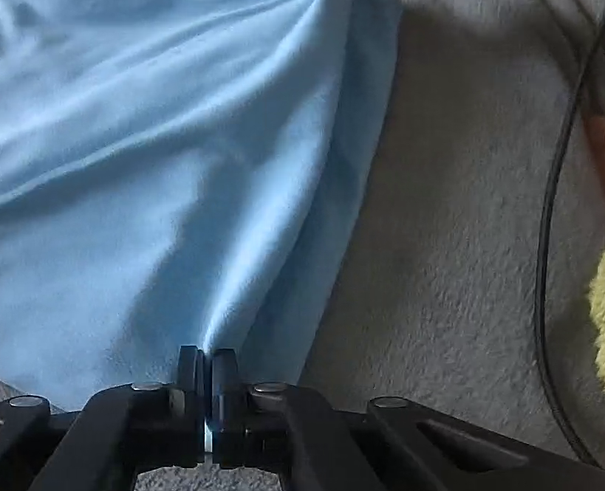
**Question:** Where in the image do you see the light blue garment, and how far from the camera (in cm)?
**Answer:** (86, 131), 20.6 centimeters

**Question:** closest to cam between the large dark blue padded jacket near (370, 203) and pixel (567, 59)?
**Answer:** There isn't a large dark blue padded jacket in this view.

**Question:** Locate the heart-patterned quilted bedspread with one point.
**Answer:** I can't tell, because I don't see any heart-patterned quilted bedspread.

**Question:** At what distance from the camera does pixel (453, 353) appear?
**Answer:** Somewhere near 18.7 centimeters.

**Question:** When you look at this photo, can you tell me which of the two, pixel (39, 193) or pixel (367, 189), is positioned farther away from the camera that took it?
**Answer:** Farther: pixel (367, 189)

